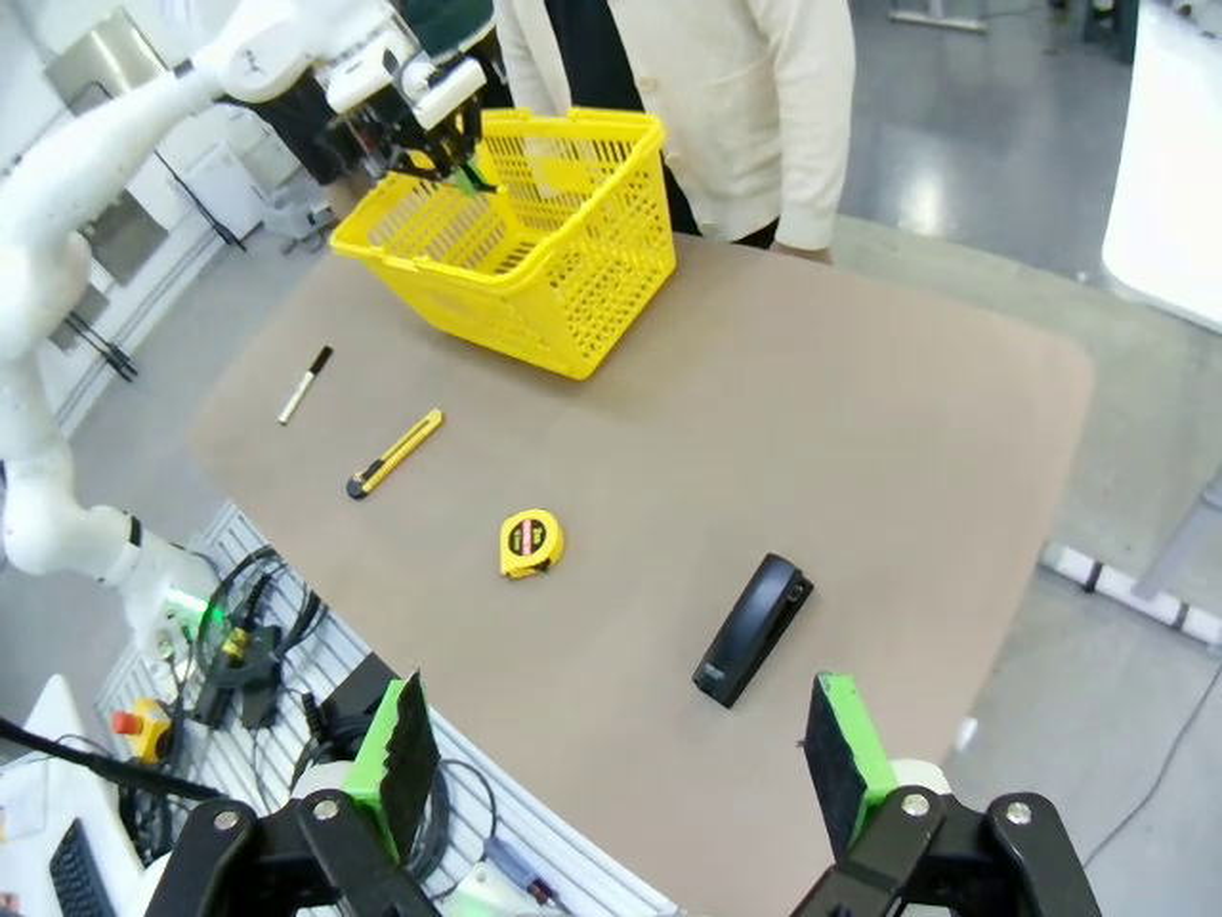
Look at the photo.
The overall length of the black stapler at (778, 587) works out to 11 centimetres.
